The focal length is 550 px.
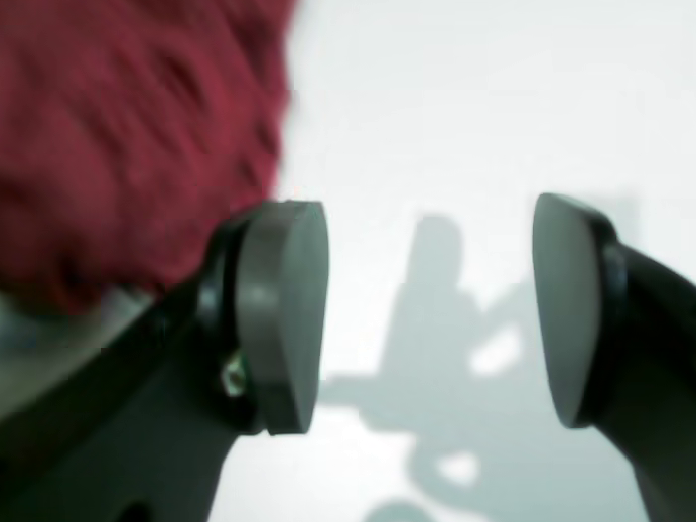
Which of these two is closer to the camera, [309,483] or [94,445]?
[94,445]

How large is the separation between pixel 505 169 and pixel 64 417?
0.19 m

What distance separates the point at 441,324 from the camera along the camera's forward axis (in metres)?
0.22

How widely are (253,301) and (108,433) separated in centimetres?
2.6

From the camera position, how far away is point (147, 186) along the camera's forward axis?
0.23 m

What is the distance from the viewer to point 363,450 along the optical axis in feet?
0.73

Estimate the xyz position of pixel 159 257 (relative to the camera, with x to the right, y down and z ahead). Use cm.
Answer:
(-7.4, -0.1, 23.4)

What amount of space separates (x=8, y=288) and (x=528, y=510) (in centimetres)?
23.1

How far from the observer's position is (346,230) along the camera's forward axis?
0.23 meters

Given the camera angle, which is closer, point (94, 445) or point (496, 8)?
point (94, 445)

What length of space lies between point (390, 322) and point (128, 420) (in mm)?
161

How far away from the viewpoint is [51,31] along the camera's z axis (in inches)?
9.48

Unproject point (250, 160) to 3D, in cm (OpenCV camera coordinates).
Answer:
(-3.9, -4.1, 23.5)

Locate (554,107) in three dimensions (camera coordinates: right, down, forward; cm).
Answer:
(8.8, -6.5, 22.4)

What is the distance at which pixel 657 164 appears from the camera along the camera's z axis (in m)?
0.22

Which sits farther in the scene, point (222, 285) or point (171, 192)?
point (171, 192)

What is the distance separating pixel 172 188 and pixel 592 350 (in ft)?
0.63

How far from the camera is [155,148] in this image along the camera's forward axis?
233 mm

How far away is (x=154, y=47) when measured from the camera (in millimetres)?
237

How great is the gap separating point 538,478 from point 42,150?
0.771 feet

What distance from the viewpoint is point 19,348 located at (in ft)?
0.83
